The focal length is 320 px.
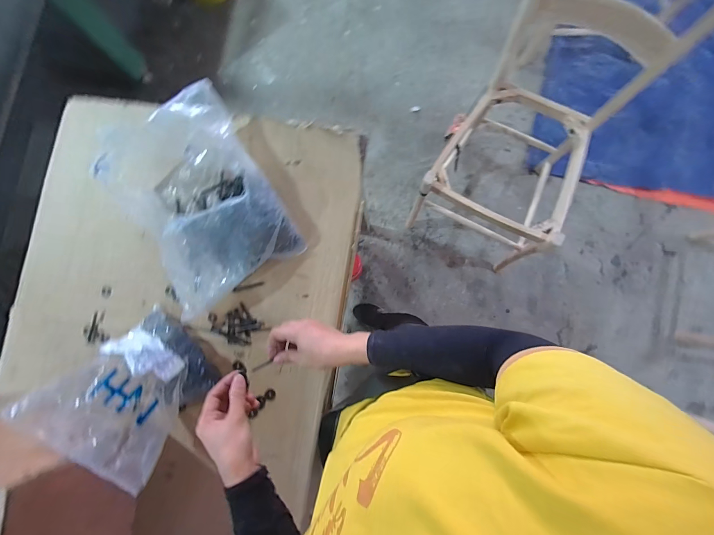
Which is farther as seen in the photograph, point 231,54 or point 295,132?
point 231,54

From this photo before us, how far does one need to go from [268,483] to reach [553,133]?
1.688m

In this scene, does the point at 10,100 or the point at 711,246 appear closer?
the point at 10,100

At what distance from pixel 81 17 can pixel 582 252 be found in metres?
2.234

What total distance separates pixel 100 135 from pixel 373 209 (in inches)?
41.71

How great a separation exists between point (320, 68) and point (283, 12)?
32.9 centimetres

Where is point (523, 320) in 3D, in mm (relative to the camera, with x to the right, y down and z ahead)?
(703, 224, 1343)

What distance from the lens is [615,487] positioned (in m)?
0.126

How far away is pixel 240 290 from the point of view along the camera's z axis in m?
0.629

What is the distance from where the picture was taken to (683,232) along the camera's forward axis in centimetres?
134.2

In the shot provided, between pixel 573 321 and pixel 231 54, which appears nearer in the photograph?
pixel 573 321

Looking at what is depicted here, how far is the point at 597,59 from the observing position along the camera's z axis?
1435 millimetres

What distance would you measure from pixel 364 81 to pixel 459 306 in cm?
115.9

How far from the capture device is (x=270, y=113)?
151.6cm

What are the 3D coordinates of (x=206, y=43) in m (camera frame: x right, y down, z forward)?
(-0.741, -1.105, 1.572)

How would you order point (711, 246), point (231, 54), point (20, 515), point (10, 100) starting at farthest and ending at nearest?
point (231, 54), point (711, 246), point (10, 100), point (20, 515)

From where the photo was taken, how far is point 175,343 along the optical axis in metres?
0.578

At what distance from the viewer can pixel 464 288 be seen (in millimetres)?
1394

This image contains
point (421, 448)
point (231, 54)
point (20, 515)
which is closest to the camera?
point (421, 448)

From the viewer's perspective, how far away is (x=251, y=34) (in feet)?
5.129

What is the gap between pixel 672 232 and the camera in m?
1.356

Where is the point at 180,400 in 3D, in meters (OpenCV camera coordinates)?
(-0.329, 0.248, 0.593)

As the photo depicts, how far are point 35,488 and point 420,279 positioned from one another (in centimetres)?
123.4
